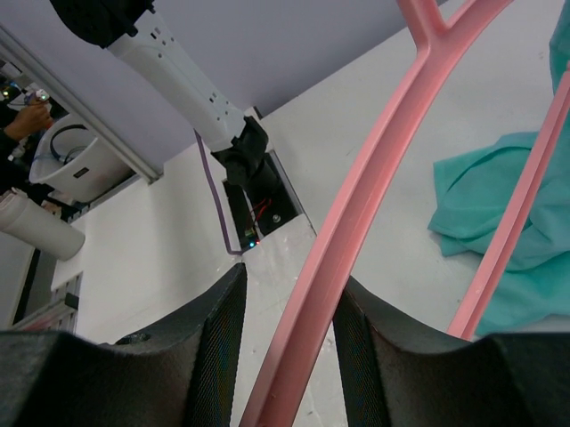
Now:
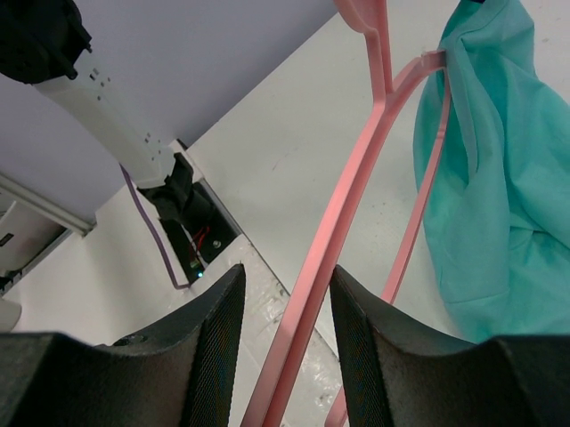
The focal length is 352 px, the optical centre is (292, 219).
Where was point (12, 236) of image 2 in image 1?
[87, 170]
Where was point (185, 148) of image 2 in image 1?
[260, 117]
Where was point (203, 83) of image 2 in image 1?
[291, 54]
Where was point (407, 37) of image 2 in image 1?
[525, 38]
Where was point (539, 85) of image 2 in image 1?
out of view
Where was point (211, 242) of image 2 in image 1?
[271, 215]
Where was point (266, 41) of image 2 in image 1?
[365, 20]
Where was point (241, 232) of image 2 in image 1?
[303, 212]
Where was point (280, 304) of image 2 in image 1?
hidden
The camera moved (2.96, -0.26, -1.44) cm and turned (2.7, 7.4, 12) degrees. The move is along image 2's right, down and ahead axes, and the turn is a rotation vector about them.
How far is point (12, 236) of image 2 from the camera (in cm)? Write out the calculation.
In image 1: (87, 170)
Lens distortion: small
With the camera's turn undone = (87, 170) rotated by (-2.7, -7.4, -12) degrees = (17, 235)
Shift in x = 17 - 12 = 5 px, too small to triangulate
Depth by eye: about 92.3 cm
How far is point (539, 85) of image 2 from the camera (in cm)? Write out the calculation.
In image 1: out of view, so can't triangulate
Depth by eye: about 35.2 cm
